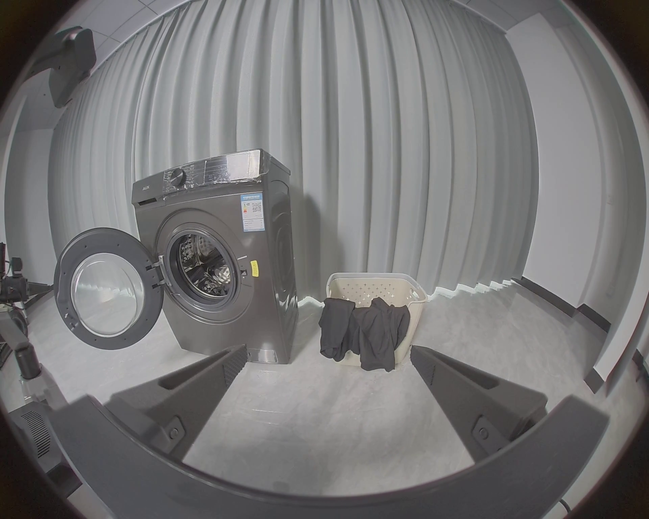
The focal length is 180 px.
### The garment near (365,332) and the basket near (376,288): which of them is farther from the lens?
the basket

